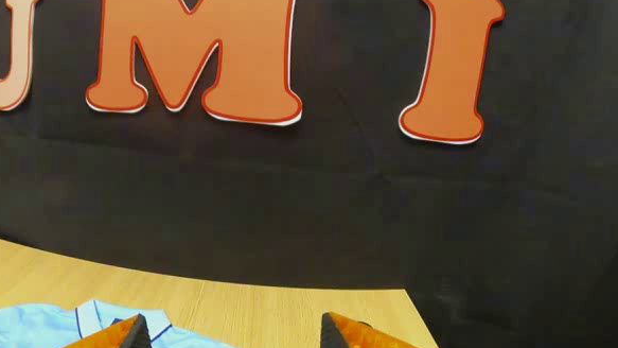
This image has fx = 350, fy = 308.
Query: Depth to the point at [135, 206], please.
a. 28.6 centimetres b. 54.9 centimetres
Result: b.
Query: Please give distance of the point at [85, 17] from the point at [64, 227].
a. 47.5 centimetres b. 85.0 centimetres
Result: a.
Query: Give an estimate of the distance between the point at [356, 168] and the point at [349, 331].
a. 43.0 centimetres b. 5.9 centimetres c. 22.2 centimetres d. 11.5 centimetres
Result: a.
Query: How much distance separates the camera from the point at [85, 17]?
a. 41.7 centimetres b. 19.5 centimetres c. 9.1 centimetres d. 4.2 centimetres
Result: a.
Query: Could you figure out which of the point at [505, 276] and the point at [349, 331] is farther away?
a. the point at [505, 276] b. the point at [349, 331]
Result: a.
